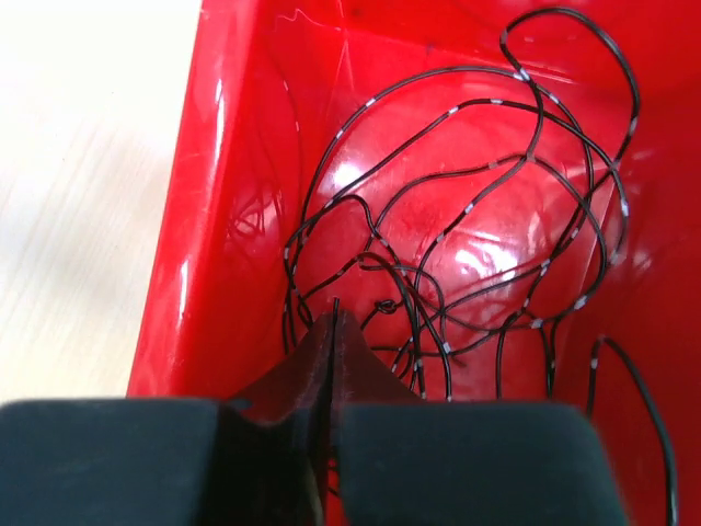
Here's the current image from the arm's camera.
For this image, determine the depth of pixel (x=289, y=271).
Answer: I'd say 6.0 in.
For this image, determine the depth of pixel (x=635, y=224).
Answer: I'd say 5.7 in.
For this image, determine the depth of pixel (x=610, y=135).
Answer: I'd say 5.8 in.
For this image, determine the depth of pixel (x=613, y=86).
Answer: I'd say 5.6 in.
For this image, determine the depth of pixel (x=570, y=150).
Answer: I'd say 5.8 in.
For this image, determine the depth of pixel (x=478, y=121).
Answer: I'd say 5.8 in.
